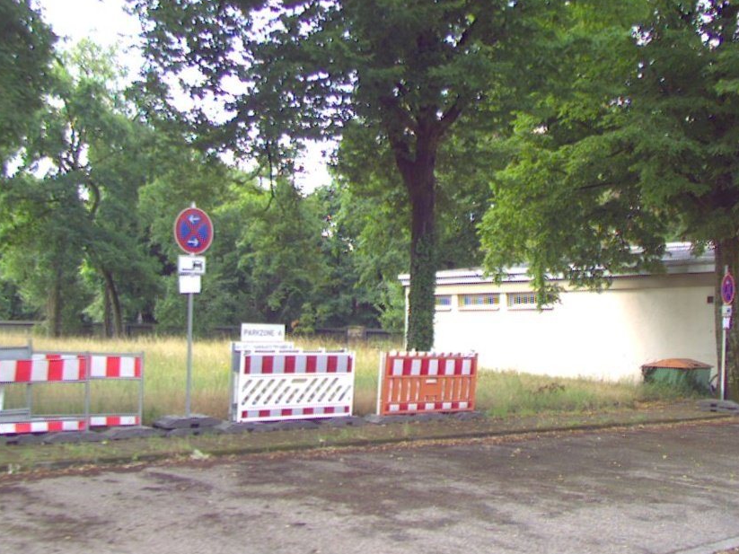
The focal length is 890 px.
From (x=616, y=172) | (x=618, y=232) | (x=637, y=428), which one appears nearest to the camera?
(x=637, y=428)

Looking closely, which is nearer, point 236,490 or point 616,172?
point 236,490

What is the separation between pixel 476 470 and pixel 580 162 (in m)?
11.7

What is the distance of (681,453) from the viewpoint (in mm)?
12355

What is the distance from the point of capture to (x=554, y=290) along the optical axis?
26.0 metres

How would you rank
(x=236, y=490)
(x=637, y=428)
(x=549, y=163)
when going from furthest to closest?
(x=549, y=163)
(x=637, y=428)
(x=236, y=490)

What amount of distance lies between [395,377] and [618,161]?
1031 centimetres

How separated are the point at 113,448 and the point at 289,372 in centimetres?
332

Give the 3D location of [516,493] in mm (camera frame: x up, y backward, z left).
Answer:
(-2074, -8857, -1466)

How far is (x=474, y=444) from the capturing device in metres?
12.4

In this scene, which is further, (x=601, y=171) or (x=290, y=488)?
(x=601, y=171)

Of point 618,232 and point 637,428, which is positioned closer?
point 637,428

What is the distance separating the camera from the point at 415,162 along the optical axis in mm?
15519

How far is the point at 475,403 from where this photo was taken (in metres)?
15.9

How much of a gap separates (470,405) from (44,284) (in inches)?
2148

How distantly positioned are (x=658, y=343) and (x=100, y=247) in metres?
35.2

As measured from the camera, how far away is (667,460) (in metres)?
11.7

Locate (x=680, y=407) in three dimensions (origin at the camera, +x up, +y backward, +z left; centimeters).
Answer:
(-264, -1900, -650)

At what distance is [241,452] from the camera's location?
1058 centimetres

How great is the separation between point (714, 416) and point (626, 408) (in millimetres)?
1665

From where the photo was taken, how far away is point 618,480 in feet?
32.6

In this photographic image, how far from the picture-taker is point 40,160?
5902cm

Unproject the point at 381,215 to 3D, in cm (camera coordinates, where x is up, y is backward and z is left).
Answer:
(105, -1623, -19)
